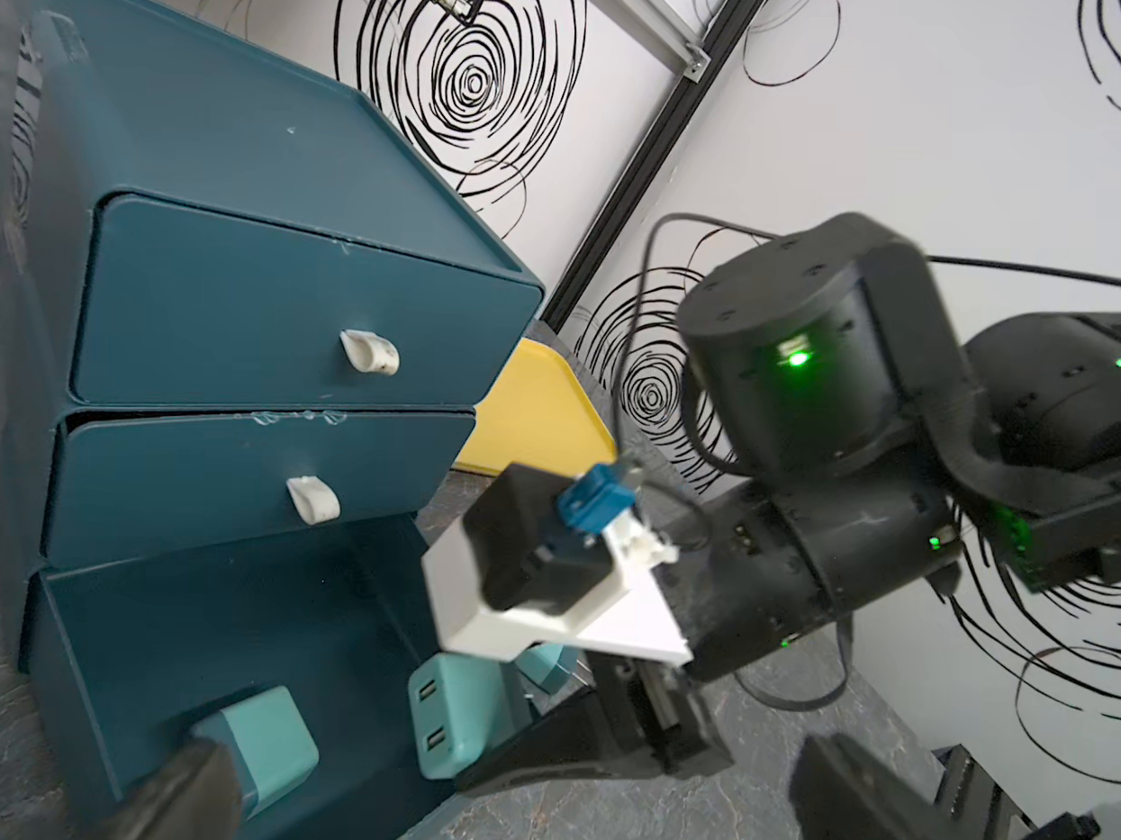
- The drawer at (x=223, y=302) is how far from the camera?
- 20.0cm
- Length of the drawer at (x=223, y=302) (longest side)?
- 17.8cm
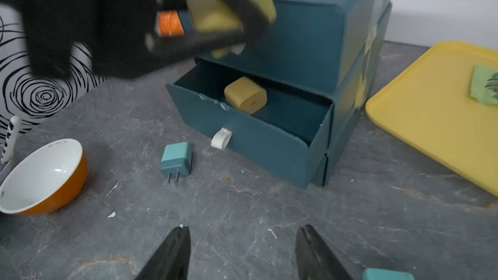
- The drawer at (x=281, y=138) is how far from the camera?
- 19.0cm
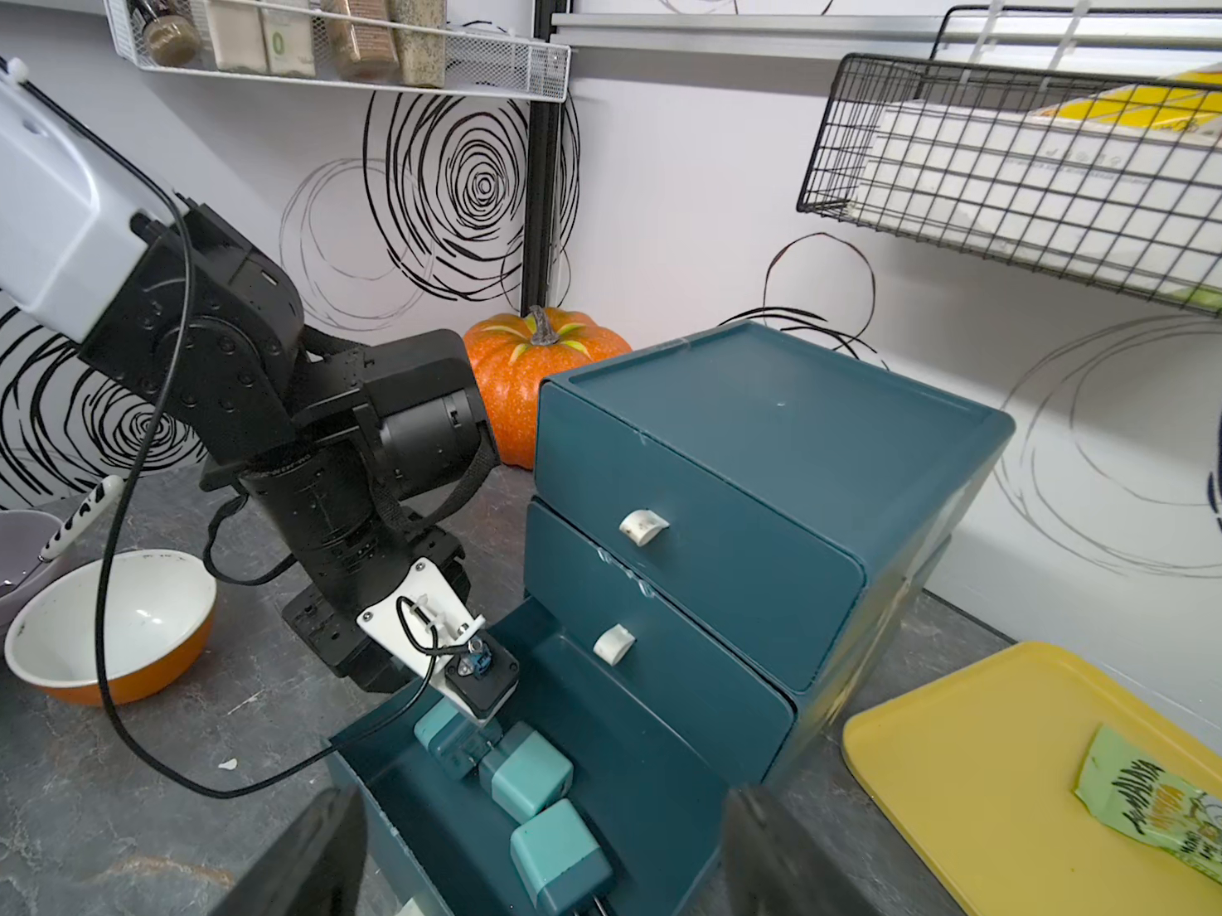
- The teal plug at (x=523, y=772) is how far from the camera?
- 33.6cm
